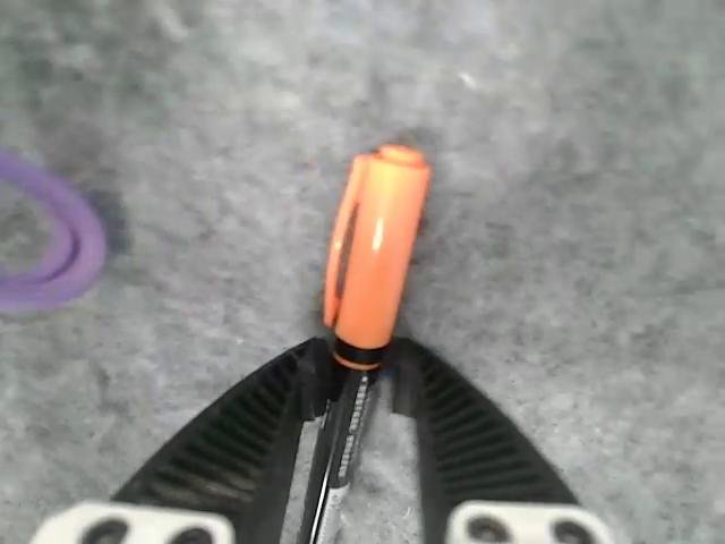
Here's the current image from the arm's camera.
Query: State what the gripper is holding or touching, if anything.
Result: a marker or pen with an orange cap
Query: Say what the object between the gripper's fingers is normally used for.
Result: writing or marking
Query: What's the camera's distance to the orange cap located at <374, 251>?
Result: Approximately 12.2 cm
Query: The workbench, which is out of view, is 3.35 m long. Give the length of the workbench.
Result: The workbench is 3.35 m long.
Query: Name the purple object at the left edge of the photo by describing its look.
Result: a looped purple cord or band
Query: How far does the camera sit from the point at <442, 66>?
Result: Approximately 11.0 cm
